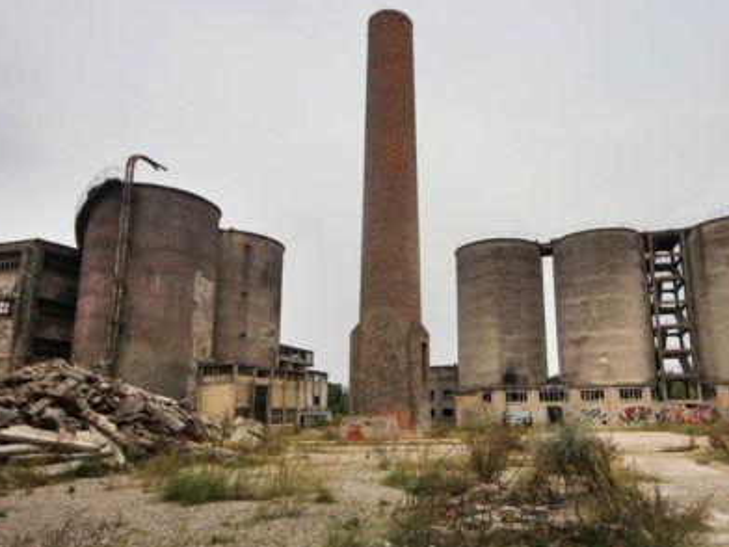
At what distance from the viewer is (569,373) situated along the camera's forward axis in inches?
1684

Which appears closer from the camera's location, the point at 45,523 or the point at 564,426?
the point at 45,523

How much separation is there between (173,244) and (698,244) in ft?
134

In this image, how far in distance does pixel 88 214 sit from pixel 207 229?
7545 mm

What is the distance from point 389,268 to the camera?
84.0 feet

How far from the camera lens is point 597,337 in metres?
42.3

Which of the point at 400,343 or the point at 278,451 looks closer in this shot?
the point at 278,451

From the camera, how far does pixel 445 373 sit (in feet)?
211

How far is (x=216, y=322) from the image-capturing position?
43225 millimetres

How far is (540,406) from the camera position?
42415 mm

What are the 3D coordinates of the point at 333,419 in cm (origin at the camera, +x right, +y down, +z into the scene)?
(-242, 1290, 4857)

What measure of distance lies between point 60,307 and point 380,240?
1047 inches

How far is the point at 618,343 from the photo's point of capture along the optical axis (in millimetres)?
41429

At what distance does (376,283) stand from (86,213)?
81.5 ft

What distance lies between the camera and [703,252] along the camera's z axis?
42436 mm

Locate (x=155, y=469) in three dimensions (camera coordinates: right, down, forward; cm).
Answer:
(-364, 353, 1031)

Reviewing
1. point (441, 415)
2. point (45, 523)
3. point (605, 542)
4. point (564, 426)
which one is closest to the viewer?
point (605, 542)

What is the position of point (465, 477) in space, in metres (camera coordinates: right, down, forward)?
(1.46, 2.91, 7.55)

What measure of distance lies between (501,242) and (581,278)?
866 cm

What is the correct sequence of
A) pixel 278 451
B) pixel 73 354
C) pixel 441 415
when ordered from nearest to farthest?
pixel 278 451 → pixel 73 354 → pixel 441 415

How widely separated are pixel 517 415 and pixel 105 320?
2982cm

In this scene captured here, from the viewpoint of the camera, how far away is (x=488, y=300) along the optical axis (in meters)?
48.6

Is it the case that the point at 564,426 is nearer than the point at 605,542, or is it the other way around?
the point at 605,542
